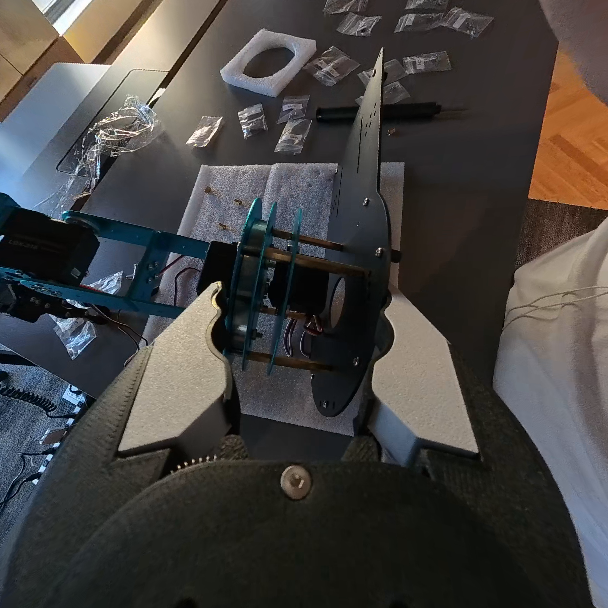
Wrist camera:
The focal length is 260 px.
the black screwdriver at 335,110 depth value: 34.6 cm
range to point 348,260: 18.2 cm
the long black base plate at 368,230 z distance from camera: 15.1 cm
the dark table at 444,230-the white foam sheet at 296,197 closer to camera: The dark table
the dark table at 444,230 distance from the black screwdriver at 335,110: 22.3 cm
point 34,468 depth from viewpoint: 136.0 cm
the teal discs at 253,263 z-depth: 14.3 cm
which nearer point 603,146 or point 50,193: Point 50,193
